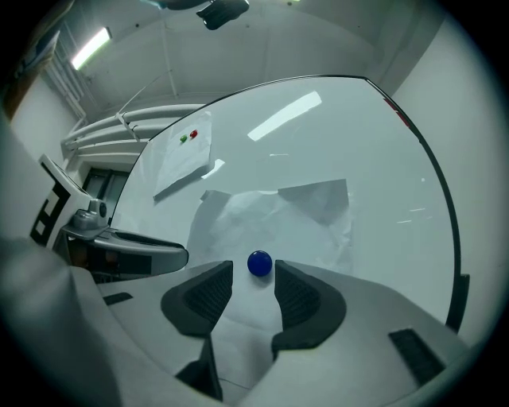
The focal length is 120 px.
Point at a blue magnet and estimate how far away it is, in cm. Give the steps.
Position in the image: (259, 264)
Opposite edges: (260, 250), (260, 277)
Span in pixels = 277 - 250 = 27 px
Real span ~ 3.0 cm
Distance from the camera = focal length * real span / span in pixels = 120 * 3.0 / 27 = 13.3 cm
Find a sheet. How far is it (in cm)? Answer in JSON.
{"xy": [278, 215], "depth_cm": 14.6}
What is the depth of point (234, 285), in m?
0.131
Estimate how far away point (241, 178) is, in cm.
19.1
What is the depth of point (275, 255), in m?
0.130
